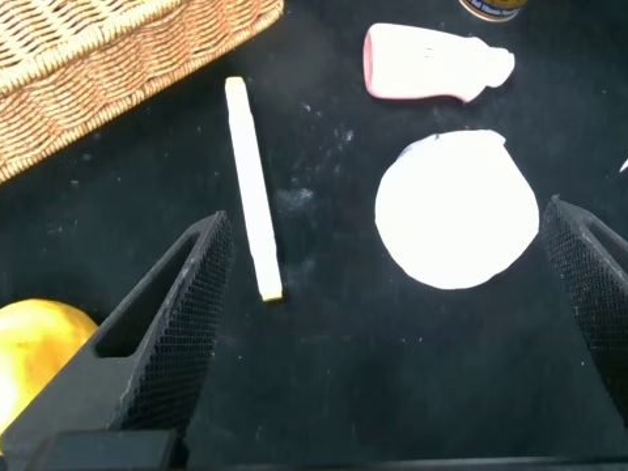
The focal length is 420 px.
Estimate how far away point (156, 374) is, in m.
0.073
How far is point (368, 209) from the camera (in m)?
0.293
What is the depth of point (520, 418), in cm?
27.4
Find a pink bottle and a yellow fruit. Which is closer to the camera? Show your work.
Pink bottle: pixel (423, 63), depth ≈ 30.3 cm
Yellow fruit: pixel (4, 357), depth ≈ 16.4 cm
Comparison: 16.4 < 30.3
Closer: yellow fruit
